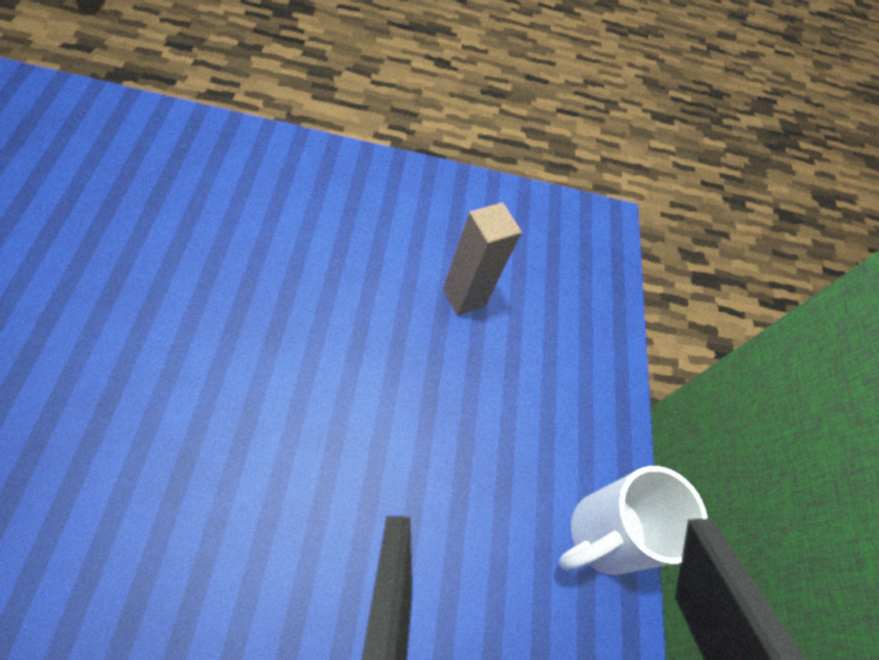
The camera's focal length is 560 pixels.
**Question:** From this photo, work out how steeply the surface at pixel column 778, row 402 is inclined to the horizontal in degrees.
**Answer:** 90 deg

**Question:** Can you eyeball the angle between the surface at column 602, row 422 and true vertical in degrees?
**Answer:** 90 deg

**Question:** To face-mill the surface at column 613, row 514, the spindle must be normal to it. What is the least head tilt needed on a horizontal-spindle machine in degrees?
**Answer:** 0 deg

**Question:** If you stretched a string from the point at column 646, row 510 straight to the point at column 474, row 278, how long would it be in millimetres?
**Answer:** 242 mm

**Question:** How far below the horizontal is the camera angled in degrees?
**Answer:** 60 deg

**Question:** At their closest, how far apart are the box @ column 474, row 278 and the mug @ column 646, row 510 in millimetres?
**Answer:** 200 mm

